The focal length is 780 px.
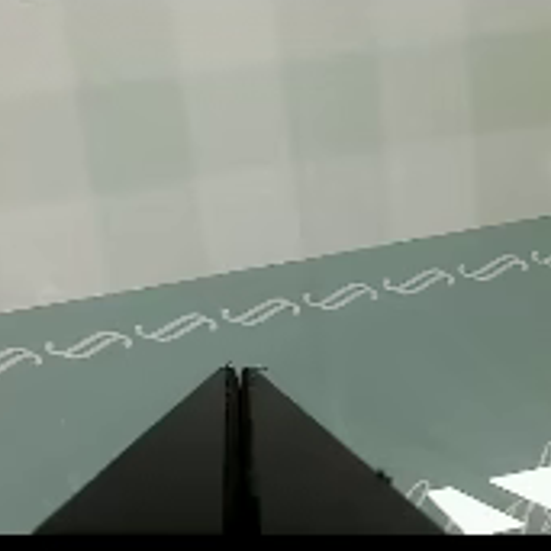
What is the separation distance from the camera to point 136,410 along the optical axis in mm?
312

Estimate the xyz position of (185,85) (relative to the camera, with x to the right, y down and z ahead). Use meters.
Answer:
(-0.034, -0.072, 0.294)

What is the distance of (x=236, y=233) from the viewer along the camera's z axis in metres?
0.310

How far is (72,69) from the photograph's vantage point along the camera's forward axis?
282mm

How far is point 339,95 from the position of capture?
12.18 inches

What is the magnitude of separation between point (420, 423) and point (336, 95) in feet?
0.487

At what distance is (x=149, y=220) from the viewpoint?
300 millimetres

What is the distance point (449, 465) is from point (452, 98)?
0.163 metres

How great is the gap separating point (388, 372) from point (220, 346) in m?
0.076

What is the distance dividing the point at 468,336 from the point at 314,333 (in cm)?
7.1

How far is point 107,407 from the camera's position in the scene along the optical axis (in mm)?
309

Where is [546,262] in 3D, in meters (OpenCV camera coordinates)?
(0.120, -0.006, 0.347)

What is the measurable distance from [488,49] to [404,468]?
0.604ft

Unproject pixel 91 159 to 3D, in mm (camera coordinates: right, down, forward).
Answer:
(-69, -44, 290)

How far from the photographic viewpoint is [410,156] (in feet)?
1.056

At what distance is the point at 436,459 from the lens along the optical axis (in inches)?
13.84

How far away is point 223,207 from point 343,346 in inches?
3.11

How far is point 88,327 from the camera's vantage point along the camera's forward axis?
0.302 metres
